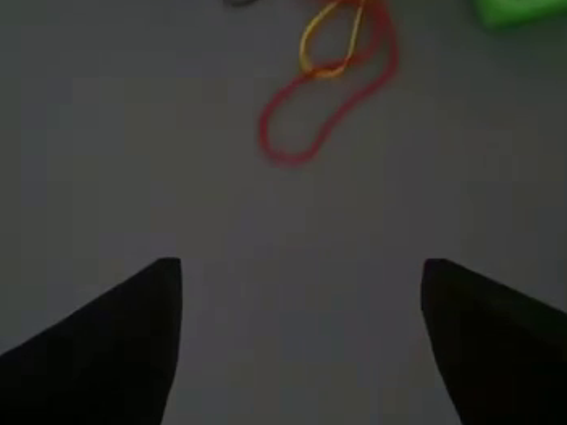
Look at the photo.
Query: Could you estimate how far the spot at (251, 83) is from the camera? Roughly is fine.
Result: 0.26 m
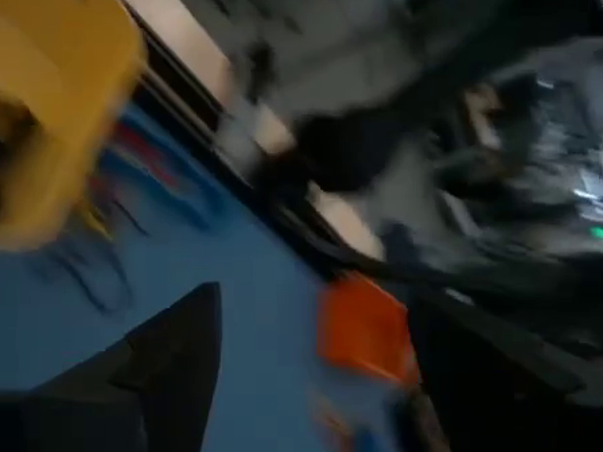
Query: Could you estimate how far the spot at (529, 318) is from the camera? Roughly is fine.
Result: 0.63 m
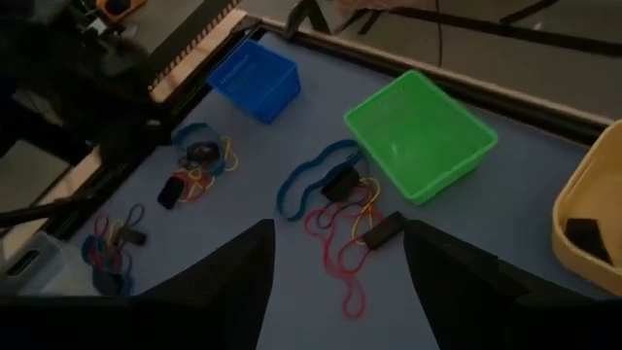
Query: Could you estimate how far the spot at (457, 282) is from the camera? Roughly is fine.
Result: 0.07 m
